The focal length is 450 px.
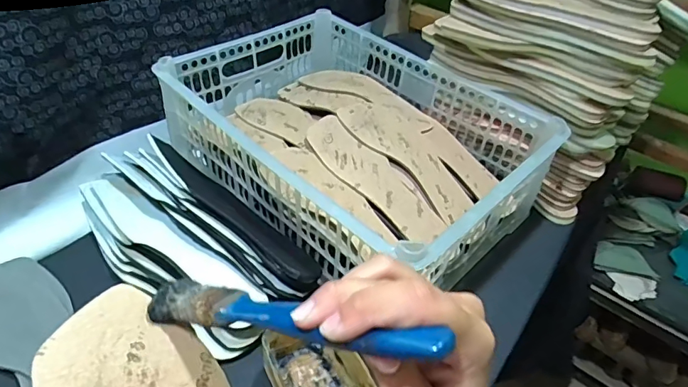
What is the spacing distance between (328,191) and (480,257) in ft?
0.70

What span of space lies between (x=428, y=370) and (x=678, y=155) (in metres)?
0.81

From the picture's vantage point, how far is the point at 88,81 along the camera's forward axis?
661 millimetres

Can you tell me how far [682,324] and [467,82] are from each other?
62.5cm

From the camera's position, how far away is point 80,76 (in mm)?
647

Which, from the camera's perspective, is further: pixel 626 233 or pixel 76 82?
pixel 626 233

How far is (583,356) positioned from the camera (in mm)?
1199

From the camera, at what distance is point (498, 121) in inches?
23.77

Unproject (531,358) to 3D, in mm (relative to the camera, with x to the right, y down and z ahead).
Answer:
(527, 465, 1281)

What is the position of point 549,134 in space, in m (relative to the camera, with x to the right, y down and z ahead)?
(0.250, -0.071, 0.551)

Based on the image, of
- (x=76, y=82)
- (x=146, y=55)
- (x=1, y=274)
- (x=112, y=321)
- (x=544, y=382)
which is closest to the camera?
(x=112, y=321)

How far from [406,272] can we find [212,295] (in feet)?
0.33

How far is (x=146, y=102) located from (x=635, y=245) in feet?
3.21

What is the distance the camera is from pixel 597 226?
0.90 meters

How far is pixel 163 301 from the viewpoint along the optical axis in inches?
9.42

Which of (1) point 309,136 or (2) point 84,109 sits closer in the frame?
(1) point 309,136

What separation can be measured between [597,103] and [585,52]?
0.06 m

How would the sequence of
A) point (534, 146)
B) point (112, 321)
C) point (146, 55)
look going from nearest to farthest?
point (112, 321) < point (534, 146) < point (146, 55)

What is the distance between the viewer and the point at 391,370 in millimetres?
176

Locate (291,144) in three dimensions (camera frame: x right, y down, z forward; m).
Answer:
(-0.069, -0.064, 0.589)

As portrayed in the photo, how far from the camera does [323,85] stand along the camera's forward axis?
2.295 ft

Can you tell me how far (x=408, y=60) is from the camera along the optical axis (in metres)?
0.66

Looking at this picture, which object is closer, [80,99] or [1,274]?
[1,274]
